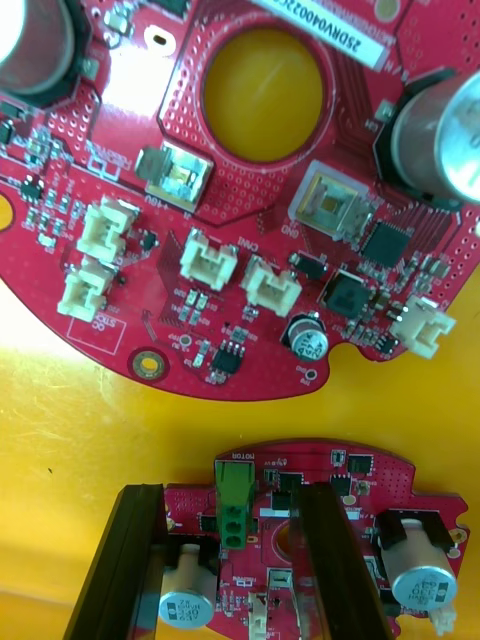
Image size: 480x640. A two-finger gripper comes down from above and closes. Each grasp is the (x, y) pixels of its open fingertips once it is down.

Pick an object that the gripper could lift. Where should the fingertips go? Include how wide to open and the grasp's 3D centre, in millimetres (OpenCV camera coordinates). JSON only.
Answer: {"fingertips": [[205, 342], [276, 186]], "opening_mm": 29, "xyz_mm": [1, -7, 65]}

